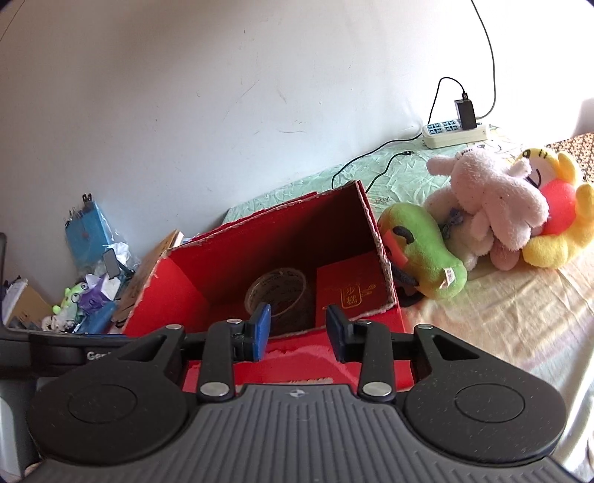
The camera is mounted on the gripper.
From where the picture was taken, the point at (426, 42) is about 514 mm away.
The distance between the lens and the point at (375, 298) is 276 mm.
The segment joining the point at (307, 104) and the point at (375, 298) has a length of 539 mm.
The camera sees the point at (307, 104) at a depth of 631 mm.
